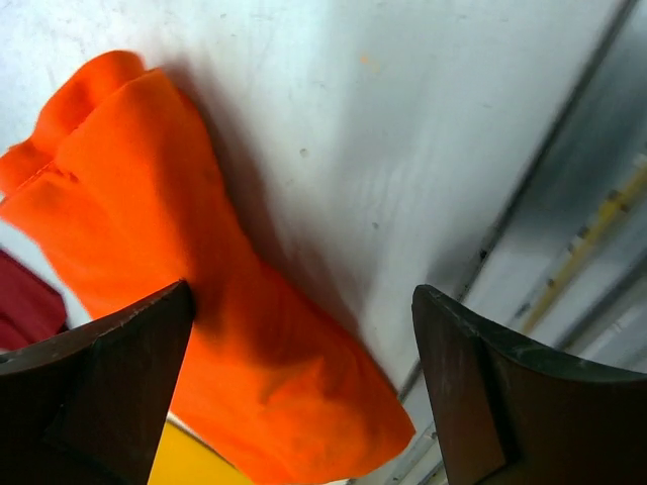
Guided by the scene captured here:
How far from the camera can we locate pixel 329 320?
7.56 inches

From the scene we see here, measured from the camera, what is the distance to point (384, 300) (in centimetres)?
16.8

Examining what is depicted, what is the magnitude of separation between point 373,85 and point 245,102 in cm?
5.0

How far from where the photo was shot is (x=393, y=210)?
0.14 m

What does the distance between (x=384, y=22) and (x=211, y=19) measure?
60 millimetres

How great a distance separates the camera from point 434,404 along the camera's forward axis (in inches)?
4.82

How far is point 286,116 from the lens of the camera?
136mm

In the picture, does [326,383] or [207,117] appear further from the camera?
[326,383]

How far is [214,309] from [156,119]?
0.07 metres

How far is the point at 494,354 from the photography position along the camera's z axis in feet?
0.27

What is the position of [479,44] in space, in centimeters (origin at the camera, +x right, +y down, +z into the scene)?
(4.0, -4.9, 9.5)

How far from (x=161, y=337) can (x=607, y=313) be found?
140 mm

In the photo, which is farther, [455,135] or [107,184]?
[107,184]

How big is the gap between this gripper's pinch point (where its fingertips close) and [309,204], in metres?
0.03

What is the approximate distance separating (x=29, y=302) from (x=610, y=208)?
1.786ft

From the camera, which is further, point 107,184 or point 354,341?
point 354,341

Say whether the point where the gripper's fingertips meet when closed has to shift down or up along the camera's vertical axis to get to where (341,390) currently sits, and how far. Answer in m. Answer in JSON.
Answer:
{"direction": "down", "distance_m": 0.050}

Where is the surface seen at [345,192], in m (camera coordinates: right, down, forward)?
(0.011, -0.019, 0.143)

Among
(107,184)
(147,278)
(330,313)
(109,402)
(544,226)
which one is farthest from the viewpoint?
(330,313)

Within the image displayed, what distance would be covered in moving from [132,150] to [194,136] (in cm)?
2.2

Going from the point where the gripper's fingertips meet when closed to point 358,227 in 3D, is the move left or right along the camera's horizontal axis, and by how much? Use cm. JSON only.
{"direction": "right", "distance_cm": 2.1}

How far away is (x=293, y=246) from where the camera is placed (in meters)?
0.18

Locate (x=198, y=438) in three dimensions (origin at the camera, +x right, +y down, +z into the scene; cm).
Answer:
(-13.1, 21.5, 44.1)

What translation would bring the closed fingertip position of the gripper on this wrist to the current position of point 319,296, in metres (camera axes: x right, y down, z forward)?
(0.007, 0.007, 0.039)

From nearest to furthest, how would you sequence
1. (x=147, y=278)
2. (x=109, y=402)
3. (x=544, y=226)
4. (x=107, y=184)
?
1. (x=109, y=402)
2. (x=544, y=226)
3. (x=107, y=184)
4. (x=147, y=278)

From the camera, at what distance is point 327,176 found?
0.470ft

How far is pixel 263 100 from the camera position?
13.7 cm
